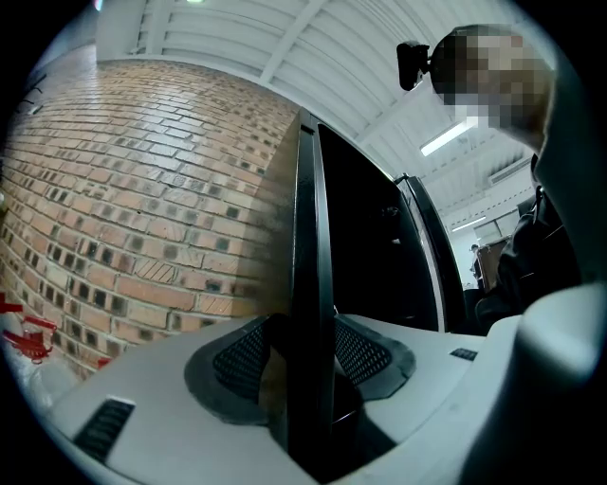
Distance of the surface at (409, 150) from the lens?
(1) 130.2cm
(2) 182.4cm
2
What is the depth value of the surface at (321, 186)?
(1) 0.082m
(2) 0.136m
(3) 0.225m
2
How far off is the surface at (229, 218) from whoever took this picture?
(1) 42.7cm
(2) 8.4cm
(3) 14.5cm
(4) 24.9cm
1
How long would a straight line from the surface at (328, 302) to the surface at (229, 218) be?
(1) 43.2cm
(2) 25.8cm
1
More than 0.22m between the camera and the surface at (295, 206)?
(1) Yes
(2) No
2
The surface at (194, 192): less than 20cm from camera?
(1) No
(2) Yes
1
